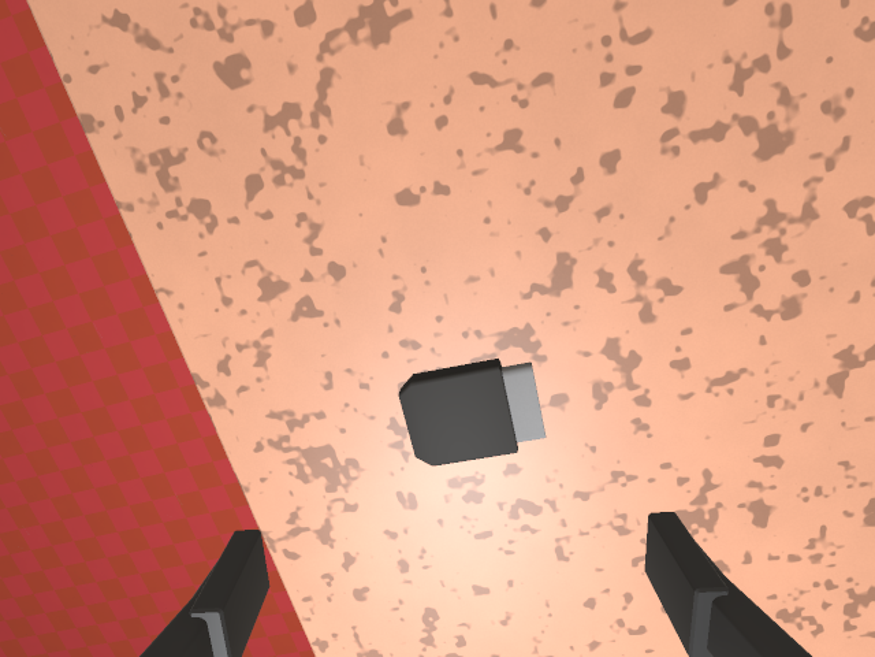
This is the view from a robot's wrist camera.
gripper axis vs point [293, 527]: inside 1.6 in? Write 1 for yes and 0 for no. 0
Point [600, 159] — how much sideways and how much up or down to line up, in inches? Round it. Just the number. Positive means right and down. 2, -3
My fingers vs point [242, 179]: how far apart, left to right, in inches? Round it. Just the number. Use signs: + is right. -3
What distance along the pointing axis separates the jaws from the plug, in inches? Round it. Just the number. 3
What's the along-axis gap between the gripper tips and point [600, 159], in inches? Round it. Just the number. 4
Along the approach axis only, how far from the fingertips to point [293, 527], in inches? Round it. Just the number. 4
